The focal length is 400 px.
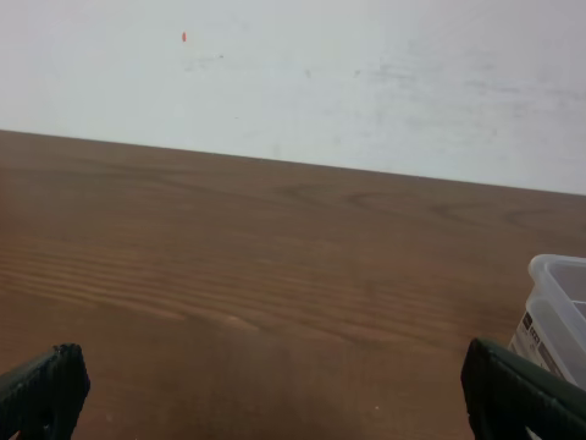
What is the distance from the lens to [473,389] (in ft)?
0.308

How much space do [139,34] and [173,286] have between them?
378 millimetres

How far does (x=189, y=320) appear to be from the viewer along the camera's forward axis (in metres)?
0.319

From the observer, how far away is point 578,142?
570mm

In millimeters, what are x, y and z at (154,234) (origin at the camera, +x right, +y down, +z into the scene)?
(-150, 15, 418)

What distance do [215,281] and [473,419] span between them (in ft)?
0.962

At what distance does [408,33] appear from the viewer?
0.511m

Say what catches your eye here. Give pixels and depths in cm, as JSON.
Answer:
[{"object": "white wall", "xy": [298, 73], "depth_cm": 54.6}]

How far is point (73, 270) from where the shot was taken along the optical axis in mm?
354

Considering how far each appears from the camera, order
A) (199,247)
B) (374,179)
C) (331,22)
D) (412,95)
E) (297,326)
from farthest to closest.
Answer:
(374,179), (412,95), (331,22), (199,247), (297,326)

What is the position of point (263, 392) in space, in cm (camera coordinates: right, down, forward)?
(-2.1, 11.9, 27.1)

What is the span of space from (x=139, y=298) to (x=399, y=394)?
0.220 metres

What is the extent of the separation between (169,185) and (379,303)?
12.29 inches

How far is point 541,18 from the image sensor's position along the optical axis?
0.494m

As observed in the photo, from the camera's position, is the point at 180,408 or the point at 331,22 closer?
the point at 180,408

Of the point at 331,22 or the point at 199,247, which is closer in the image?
the point at 199,247

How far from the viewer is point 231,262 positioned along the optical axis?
39.0 cm

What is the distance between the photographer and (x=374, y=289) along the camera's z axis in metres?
0.379
